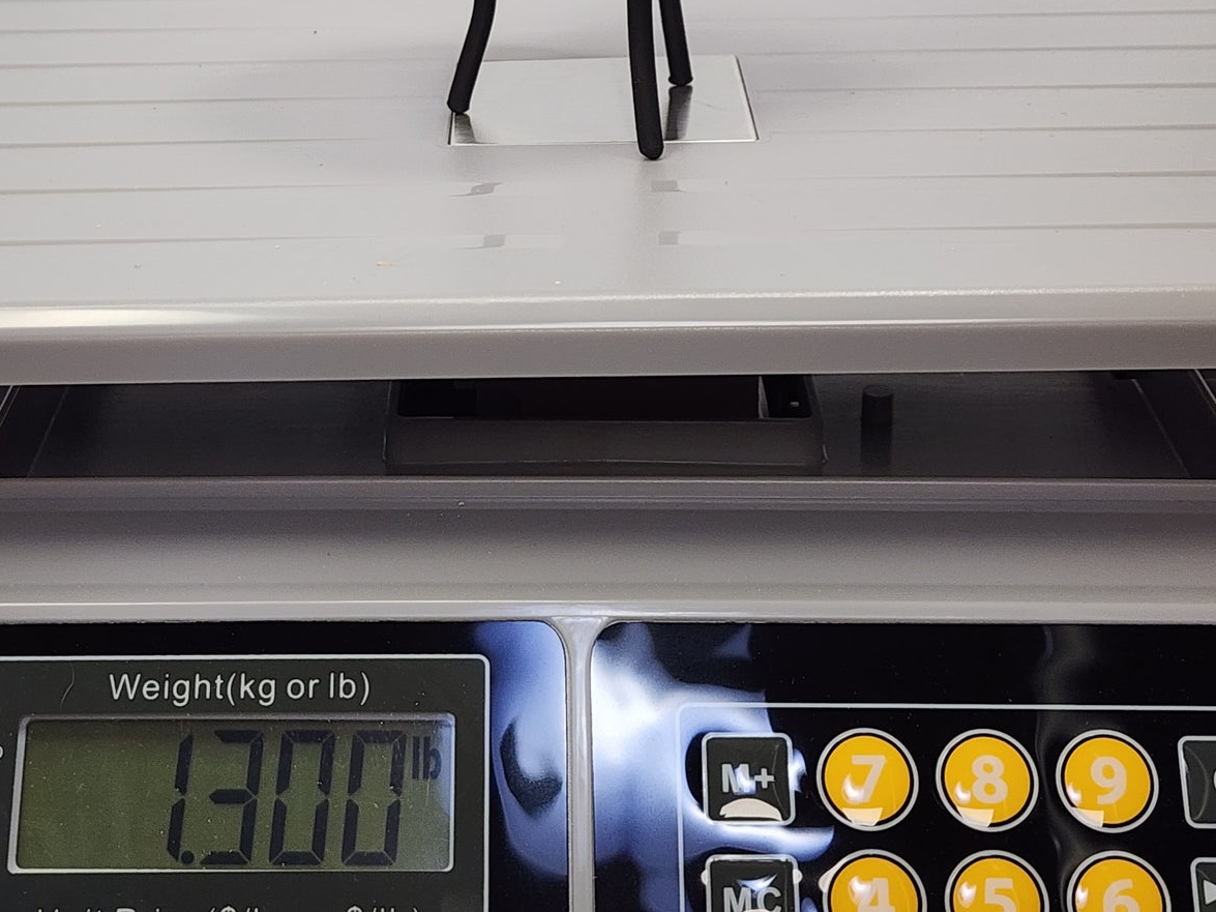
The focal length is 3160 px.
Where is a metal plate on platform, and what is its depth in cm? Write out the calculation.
Pixel: (600, 103)
Opposite edges: (450, 115), (746, 103)
Span in pixels = √((746 − 450)² + (115 − 103)²) = 296 px
Physical span ≈ 5.4 cm
Distance from the camera = focal length × physical span / span in pixels = 3160 × 5.4 / 296 = 57.6 cm
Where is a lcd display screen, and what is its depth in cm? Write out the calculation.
Pixel: (237, 793)
Opposite edges: (19, 796), (452, 793)
Span in pixels = √((452 − 19)² + (796 − 793)²) = 433 px
Physical span ≈ 6.9 cm
Distance from the camera = focal length × physical span / span in pixels = 3160 × 6.9 / 433 = 50.4 cm
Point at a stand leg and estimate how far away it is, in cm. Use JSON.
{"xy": [642, 11], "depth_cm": 55.0}
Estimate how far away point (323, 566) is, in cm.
51.1
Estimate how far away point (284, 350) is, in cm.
48.9
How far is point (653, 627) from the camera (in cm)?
50.4
